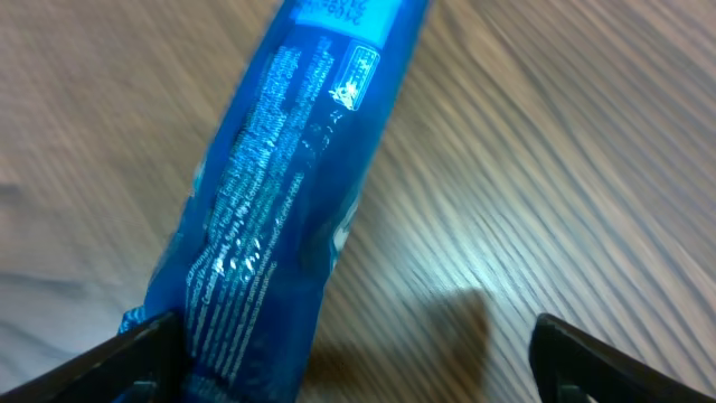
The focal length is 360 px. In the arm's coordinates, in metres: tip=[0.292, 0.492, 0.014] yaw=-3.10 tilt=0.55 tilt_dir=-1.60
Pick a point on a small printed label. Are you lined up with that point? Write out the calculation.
Small printed label: pixel (356, 72)
Going straight down, the gripper lands at: (351, 315)
Offset right in the picture ~ 0.000 m
Offset up in the picture ~ 0.067 m
Picture right, in the arm's axes = (cos(yaw), sin(yaw)) = (cos(-3.10), sin(-3.10)) = (-0.999, -0.042)
Picture up, in the arm's axes = (-sin(yaw), cos(yaw)) = (0.042, -0.999)
Move = offset right * picture right + offset up * picture up = 0.000 * (-0.999, -0.042) + 0.067 * (0.042, -0.999) = (0.003, -0.067) m
New position = tip + move = (0.292, 0.492) + (0.003, -0.067) = (0.295, 0.425) m
Distance to move = sqrt(0.003**2 + (-0.067)**2) = 0.067 m
Lined up (within 0.02 m)? 0.067 >= 0.02, so no
